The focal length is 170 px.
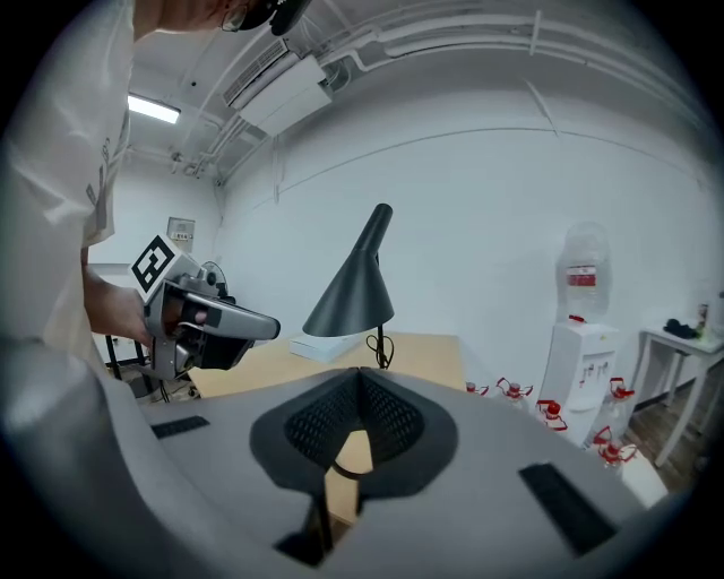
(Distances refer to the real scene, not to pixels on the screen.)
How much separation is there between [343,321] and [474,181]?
1207 millimetres

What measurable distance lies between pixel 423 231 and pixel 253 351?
1.207 meters

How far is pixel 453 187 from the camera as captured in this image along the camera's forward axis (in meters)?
0.929

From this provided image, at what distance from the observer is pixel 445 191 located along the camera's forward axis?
0.954m

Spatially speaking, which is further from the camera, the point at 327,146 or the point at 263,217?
the point at 263,217

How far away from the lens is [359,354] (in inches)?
30.25

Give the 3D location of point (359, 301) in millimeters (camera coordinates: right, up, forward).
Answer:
(-5, -21, 228)

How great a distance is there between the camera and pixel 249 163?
205.1 cm

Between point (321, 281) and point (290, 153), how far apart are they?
1655mm

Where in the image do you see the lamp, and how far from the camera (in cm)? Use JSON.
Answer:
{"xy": [353, 293], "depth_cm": 23.5}

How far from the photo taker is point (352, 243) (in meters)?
1.260

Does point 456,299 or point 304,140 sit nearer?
point 456,299

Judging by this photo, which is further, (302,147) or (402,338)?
(302,147)

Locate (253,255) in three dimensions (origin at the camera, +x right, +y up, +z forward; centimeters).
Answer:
(-133.2, 38.2, 186.7)

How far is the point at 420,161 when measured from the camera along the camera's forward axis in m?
1.011

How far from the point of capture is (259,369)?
589mm

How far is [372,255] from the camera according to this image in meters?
0.294

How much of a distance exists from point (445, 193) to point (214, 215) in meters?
3.516

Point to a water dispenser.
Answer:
[583,338]
